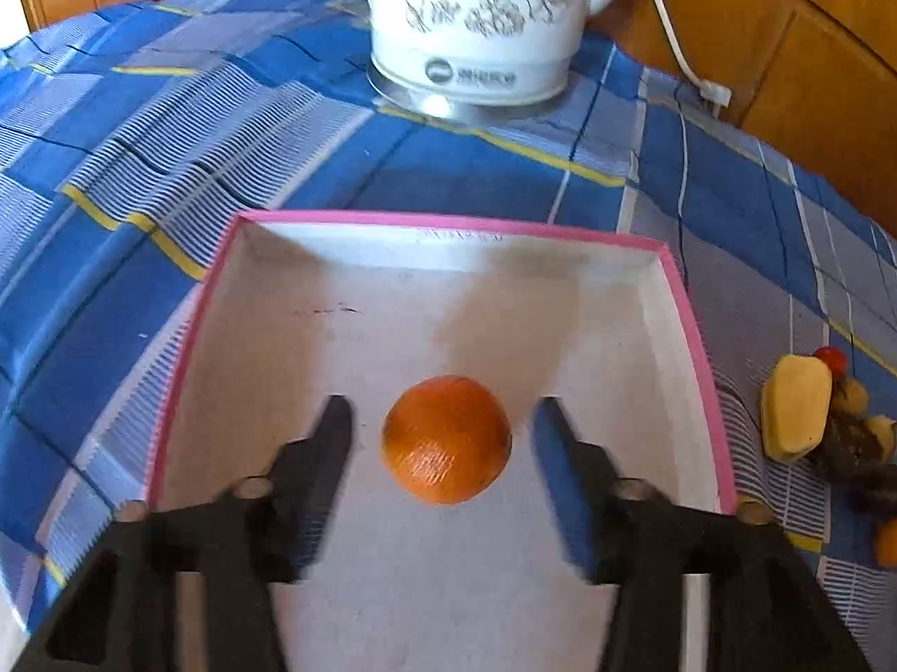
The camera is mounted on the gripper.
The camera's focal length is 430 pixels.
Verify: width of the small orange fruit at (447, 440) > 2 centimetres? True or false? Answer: True.
